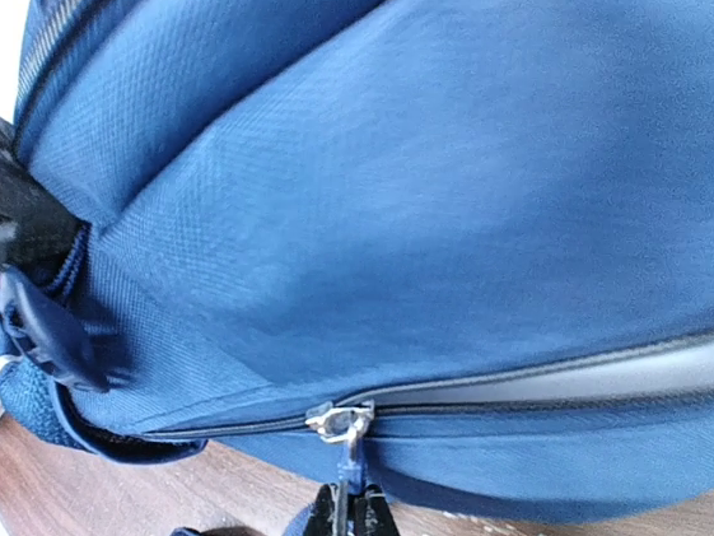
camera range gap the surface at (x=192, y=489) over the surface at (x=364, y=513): 9.5 cm
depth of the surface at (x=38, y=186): 7.4 cm
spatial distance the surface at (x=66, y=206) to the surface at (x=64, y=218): 0.5 cm
